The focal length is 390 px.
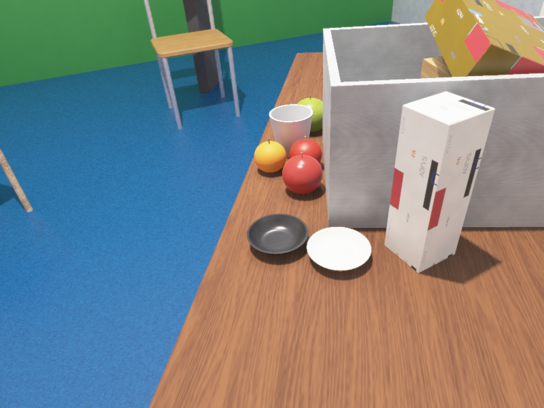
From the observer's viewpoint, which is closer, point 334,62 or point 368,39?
point 334,62

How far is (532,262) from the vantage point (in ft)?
1.675

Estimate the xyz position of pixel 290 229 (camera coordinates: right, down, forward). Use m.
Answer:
(0.028, 0.039, 0.590)

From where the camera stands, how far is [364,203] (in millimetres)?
564

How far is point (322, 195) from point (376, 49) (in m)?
0.290

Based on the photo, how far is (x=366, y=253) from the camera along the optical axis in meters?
0.525

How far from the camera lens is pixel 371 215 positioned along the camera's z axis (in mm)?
576

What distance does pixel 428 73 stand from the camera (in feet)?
2.046

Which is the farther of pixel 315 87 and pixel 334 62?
pixel 315 87

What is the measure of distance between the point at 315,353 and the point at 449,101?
1.030ft

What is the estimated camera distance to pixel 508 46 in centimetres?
45.2

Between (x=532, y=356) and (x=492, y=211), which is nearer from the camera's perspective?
(x=532, y=356)

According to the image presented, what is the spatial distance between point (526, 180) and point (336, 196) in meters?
0.252

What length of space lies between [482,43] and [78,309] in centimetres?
135.0

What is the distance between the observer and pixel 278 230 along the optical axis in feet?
1.946

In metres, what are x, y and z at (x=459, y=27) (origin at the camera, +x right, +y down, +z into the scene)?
(0.245, -0.231, 0.511)

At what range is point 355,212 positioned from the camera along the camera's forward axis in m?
0.574
